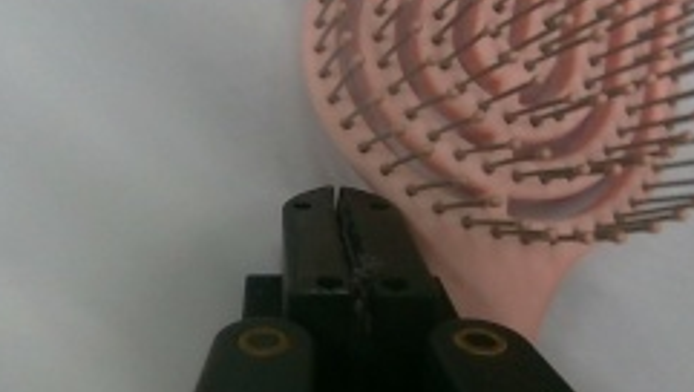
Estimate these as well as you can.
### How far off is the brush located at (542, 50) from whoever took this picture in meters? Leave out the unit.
0.123

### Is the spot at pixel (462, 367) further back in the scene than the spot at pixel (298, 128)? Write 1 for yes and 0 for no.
0

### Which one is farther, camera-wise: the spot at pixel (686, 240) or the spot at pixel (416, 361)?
spot at pixel (686, 240)

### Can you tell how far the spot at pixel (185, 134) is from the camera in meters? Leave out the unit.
0.115

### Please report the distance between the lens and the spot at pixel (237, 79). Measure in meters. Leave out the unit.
0.118

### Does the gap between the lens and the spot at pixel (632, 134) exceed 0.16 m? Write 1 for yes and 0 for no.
0

